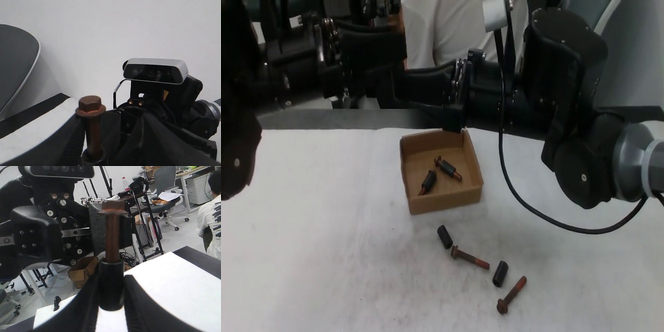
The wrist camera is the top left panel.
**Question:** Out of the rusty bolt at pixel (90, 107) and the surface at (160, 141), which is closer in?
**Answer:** The surface at (160, 141), I think.

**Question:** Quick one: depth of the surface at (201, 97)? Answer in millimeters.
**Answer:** Its depth is about 662 millimeters.

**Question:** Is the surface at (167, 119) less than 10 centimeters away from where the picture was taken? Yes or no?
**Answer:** No.

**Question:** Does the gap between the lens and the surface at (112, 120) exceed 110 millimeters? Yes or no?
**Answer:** Yes.

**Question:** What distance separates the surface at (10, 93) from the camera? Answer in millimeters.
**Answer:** Roughly 714 millimeters from the viewpoint.

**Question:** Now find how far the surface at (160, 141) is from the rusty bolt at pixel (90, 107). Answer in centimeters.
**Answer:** The distance is about 4.5 centimeters.

